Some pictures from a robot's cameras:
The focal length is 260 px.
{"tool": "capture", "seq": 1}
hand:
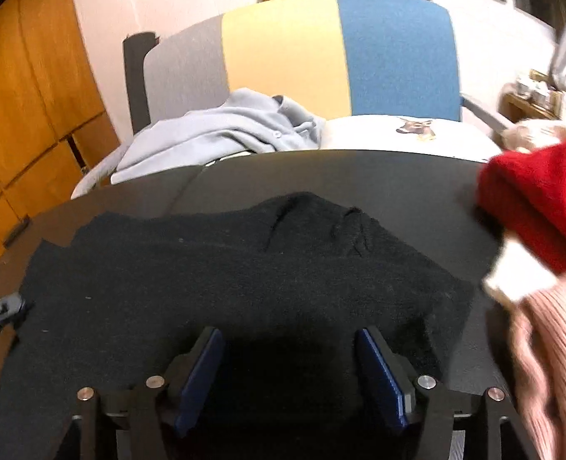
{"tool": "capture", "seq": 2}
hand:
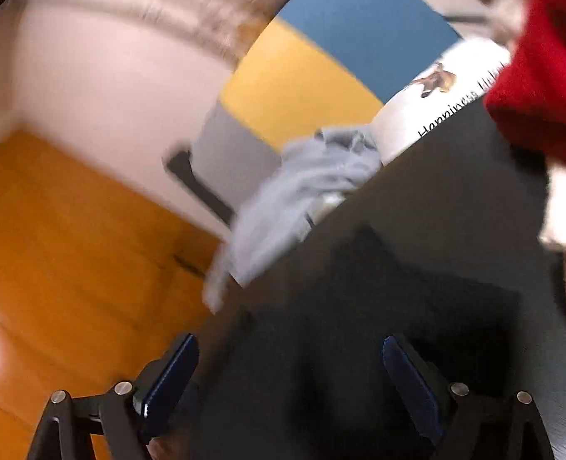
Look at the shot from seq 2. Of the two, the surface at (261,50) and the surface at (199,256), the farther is the surface at (199,256).
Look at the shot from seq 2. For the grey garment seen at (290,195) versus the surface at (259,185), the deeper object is the surface at (259,185).
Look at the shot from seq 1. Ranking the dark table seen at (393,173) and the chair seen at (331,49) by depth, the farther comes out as the chair.
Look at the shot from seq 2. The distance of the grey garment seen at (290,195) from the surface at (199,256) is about nine hundred seventy-three millimetres.
